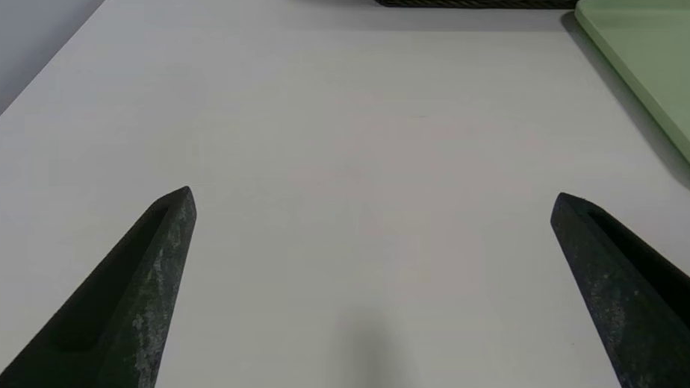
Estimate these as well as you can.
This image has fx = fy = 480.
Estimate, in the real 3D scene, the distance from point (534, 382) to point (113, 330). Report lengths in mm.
161 mm.
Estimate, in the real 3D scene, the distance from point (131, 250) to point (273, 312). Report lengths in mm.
118 mm.
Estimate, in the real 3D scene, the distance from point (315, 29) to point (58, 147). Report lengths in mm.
224 mm.
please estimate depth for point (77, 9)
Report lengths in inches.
17.0 in.
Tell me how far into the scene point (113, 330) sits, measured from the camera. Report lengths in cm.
7.3 cm.
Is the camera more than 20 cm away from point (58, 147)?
Yes.
